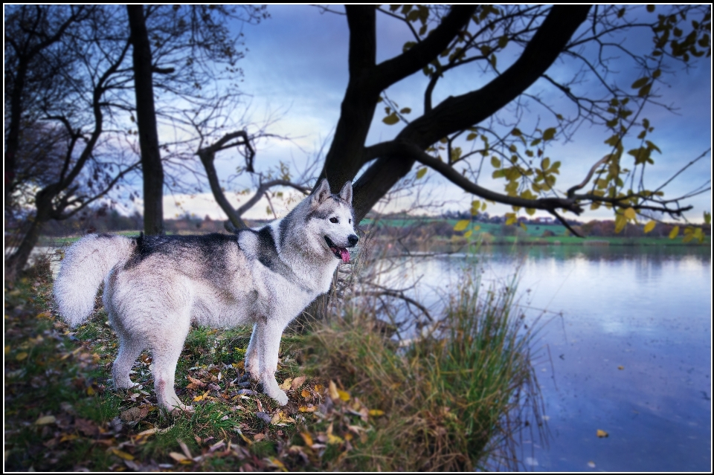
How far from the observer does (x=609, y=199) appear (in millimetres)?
7234

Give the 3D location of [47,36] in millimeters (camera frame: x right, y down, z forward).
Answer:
(-3428, -2230, 5148)

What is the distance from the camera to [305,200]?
3.12m

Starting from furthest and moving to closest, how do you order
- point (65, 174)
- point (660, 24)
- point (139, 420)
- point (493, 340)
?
1. point (660, 24)
2. point (65, 174)
3. point (493, 340)
4. point (139, 420)

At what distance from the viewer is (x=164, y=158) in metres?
5.64

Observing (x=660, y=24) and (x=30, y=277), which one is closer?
(x=30, y=277)

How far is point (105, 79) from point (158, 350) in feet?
13.5

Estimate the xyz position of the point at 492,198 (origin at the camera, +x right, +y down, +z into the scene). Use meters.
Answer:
(2.11, -0.61, 7.25)

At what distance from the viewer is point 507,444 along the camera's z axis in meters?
3.44

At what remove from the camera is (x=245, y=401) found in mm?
3107

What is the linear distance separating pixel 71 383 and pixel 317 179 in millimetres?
2058

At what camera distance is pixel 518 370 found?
12.1ft

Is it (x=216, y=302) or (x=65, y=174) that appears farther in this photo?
(x=65, y=174)

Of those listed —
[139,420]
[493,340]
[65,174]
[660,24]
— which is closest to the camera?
[139,420]

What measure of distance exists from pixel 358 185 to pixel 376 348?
127cm

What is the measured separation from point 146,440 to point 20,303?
1.33 meters

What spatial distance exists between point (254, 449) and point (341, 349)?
814 millimetres

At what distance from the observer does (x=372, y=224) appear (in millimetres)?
3553

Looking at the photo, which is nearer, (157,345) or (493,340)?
(157,345)

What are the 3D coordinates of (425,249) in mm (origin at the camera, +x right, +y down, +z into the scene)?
(591, 103, 4043)

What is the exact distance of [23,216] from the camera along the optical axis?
344cm

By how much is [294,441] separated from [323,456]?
200mm

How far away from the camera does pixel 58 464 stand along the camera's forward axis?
284 cm
